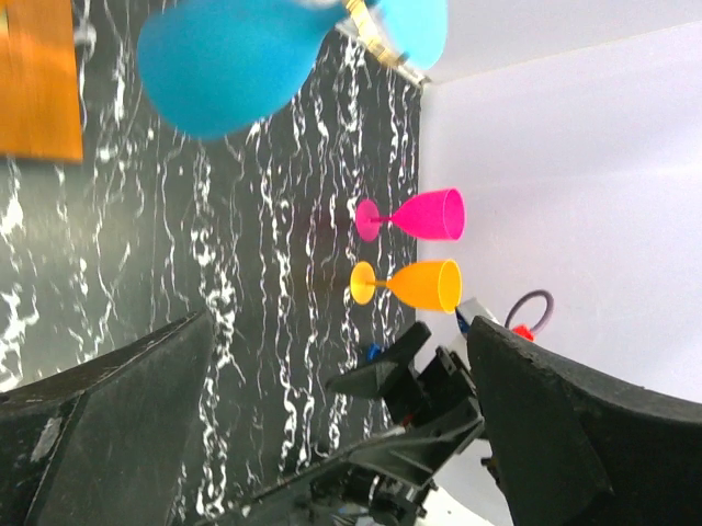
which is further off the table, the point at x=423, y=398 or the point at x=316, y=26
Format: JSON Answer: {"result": "point at x=316, y=26"}
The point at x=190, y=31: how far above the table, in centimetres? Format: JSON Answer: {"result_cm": 23.1}
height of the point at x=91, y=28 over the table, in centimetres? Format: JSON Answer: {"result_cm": 0.0}
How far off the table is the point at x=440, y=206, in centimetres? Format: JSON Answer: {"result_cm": 15.6}
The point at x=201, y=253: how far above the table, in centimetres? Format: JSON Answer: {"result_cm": 0.0}
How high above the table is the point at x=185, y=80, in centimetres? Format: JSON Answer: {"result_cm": 21.8}
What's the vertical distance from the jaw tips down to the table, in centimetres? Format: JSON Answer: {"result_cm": 34.6}
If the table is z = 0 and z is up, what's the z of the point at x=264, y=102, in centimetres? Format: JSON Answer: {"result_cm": 24.4}
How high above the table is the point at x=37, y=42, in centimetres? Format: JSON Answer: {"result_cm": 2.0}
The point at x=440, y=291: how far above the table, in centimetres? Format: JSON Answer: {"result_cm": 15.6}
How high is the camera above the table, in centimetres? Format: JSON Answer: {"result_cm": 43.8}
